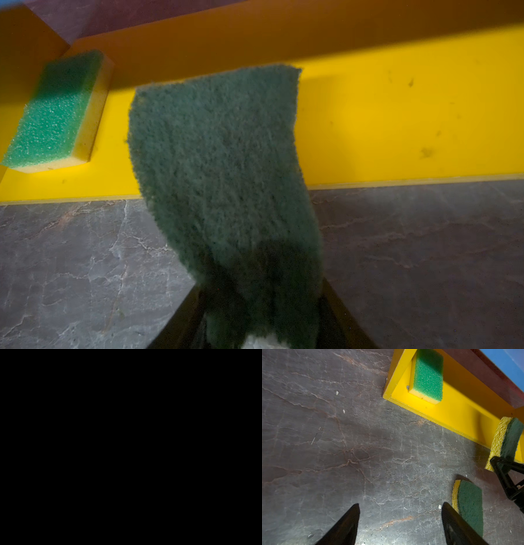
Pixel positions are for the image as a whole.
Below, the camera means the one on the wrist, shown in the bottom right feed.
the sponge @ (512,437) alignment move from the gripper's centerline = right 9in; up 0in
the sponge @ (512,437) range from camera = 9in
